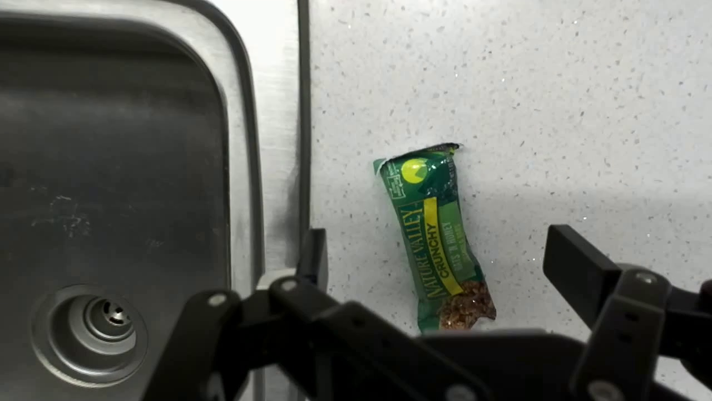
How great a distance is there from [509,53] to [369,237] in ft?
0.460

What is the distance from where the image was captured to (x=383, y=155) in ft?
0.824

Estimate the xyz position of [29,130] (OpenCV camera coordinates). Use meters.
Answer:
(-0.292, -0.058, 0.359)

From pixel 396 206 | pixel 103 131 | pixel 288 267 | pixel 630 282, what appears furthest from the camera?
pixel 103 131

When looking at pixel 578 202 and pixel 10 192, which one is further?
pixel 10 192

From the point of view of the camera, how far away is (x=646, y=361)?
2.95 inches

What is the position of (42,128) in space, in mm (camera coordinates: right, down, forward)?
(-280, -59, 359)

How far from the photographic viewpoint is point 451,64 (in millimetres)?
240

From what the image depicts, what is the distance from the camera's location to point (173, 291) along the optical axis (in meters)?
0.404

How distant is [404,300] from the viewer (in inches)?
10.89

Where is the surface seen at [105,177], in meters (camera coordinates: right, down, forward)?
(-0.233, -0.017, 0.373)

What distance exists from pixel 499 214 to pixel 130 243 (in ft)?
1.106

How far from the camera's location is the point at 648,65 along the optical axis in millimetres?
245

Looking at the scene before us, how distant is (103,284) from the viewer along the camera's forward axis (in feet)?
1.320

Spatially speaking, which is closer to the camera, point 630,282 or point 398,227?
point 630,282

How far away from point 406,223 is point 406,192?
0.061 ft

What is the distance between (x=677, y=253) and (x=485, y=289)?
14.1cm

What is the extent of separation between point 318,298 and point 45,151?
380mm

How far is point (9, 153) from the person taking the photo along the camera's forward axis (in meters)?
0.363

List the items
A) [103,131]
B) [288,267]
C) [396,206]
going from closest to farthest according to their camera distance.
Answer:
[396,206] → [288,267] → [103,131]

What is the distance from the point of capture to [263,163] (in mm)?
246

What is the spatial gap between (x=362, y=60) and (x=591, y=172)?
6.37 inches

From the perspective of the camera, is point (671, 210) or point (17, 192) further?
point (17, 192)
